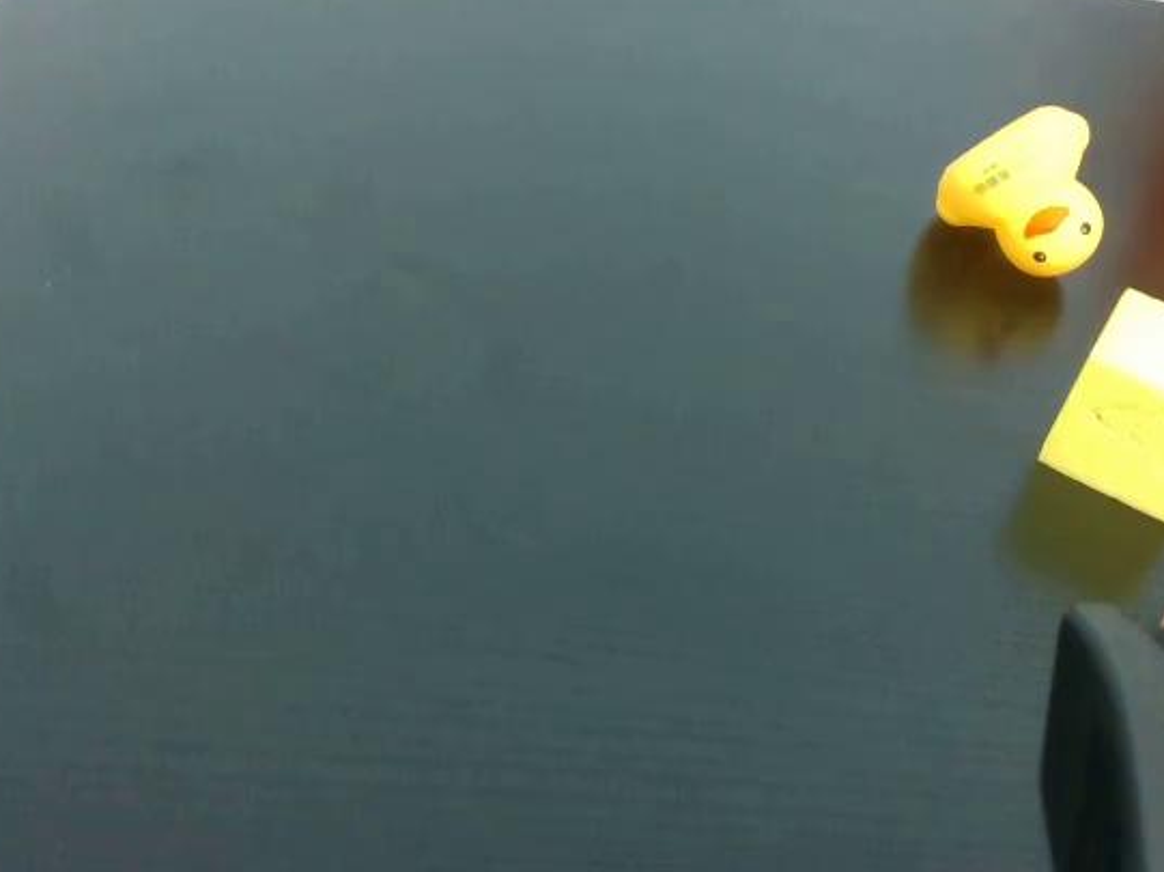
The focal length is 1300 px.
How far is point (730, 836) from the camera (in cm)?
24.2
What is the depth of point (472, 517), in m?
0.289
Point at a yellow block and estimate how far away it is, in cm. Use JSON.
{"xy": [1152, 414], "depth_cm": 31.4}
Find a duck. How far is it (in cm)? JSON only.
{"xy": [1012, 188], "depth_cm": 38.9}
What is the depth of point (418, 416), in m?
0.310
